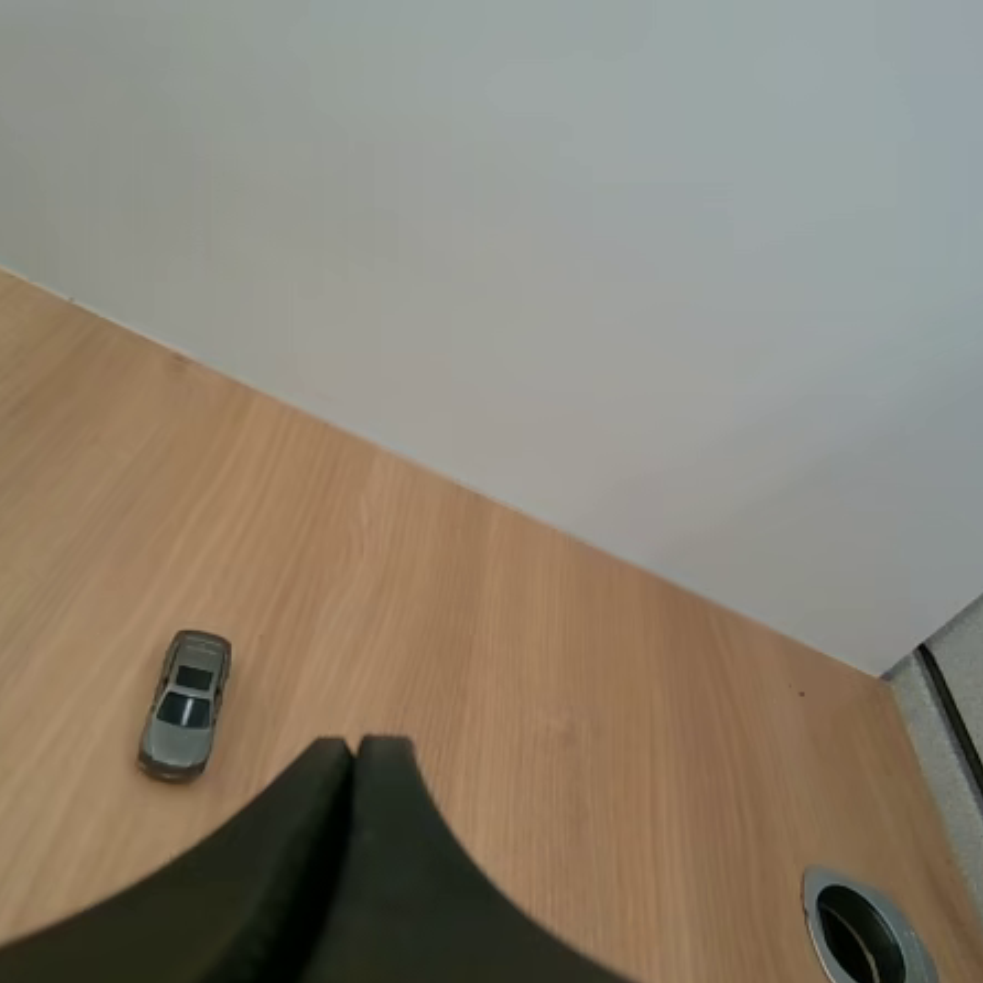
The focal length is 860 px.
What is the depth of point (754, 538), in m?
0.563
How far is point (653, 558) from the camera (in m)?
0.582
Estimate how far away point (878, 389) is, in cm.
48.8
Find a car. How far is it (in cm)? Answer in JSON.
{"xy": [175, 748], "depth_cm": 32.6}
